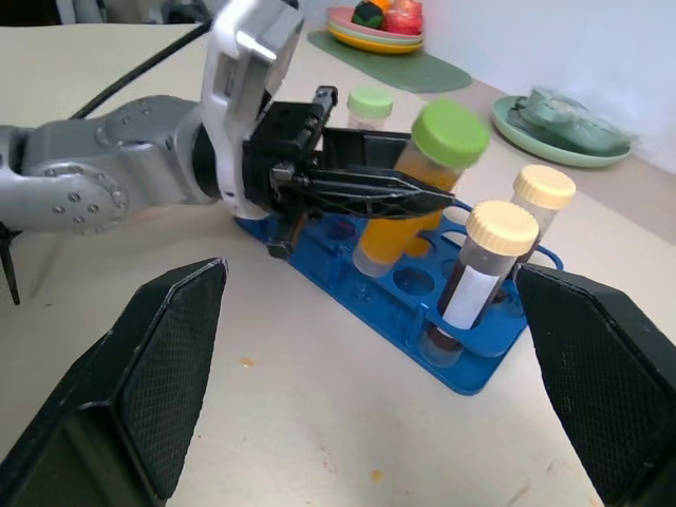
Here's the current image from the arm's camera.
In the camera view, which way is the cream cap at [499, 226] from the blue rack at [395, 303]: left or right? right
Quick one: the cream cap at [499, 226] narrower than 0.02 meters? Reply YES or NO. NO.
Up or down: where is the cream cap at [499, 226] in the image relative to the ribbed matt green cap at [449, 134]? down
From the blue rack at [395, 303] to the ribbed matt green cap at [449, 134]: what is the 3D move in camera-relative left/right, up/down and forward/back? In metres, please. 0.014 to the right / 0.090 up / 0.078 back
